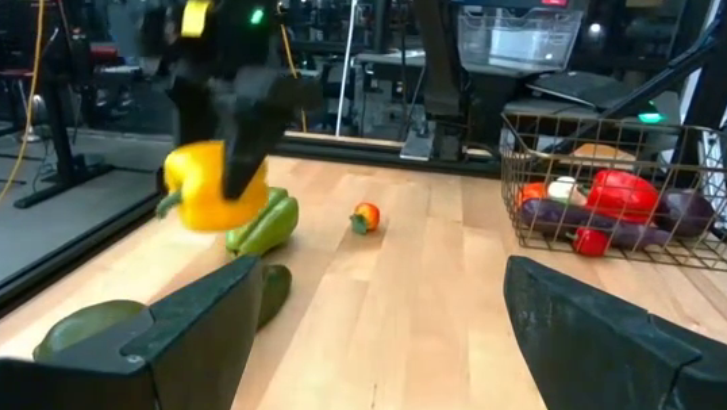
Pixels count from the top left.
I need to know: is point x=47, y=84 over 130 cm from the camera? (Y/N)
Y
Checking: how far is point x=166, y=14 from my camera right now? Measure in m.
0.279 m
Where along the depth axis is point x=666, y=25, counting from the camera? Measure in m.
3.282 m
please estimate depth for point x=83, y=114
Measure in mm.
3512 mm
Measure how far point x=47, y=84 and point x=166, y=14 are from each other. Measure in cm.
240.8 cm
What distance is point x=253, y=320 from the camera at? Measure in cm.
9.8 cm
